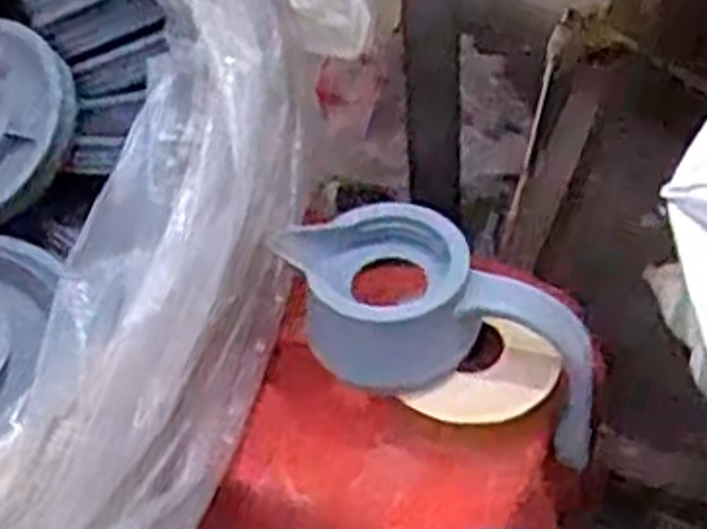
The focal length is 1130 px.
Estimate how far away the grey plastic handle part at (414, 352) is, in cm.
61.9
